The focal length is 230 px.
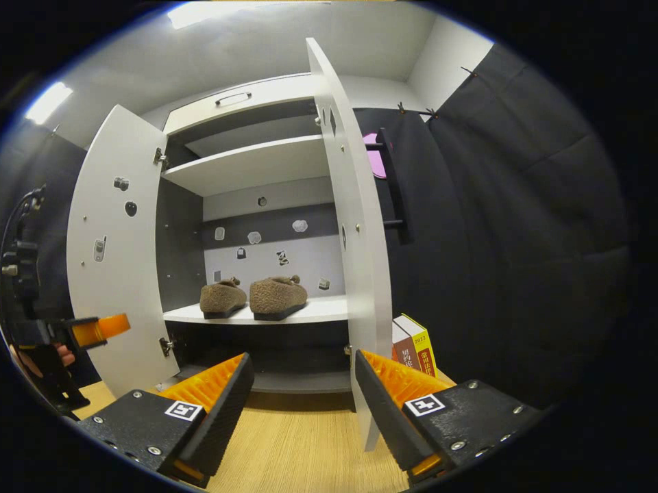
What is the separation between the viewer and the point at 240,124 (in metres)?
0.529

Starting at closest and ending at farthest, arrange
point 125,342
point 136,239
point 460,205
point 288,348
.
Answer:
1. point 125,342
2. point 136,239
3. point 288,348
4. point 460,205

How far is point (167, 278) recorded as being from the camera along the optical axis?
1.561 ft

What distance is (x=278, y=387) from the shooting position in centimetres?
38.7

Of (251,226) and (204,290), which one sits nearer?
(204,290)

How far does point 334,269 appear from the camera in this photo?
744 millimetres

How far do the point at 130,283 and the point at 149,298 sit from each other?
79mm

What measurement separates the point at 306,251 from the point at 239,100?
1.987 ft

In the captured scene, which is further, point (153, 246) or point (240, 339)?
point (240, 339)

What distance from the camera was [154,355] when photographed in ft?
1.094

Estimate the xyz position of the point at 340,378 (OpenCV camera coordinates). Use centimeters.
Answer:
(3.8, 34.8, 42.4)

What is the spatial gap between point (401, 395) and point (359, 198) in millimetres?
163

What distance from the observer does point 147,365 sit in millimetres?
295

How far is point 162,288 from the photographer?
0.441 meters

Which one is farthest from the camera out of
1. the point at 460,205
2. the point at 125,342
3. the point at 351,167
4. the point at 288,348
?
the point at 460,205

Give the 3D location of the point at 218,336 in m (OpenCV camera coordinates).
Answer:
(-0.406, 0.390, 0.682)

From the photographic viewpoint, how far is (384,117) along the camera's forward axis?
36.93 inches

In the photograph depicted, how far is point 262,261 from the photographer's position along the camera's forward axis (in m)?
0.740

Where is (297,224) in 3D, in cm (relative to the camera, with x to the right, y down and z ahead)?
(-11.0, -8.9, 75.3)

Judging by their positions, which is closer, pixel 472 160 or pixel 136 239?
pixel 136 239

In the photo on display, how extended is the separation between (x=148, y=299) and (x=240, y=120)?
0.616 metres

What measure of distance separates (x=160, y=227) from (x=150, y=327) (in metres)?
0.306

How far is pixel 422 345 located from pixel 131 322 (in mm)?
659
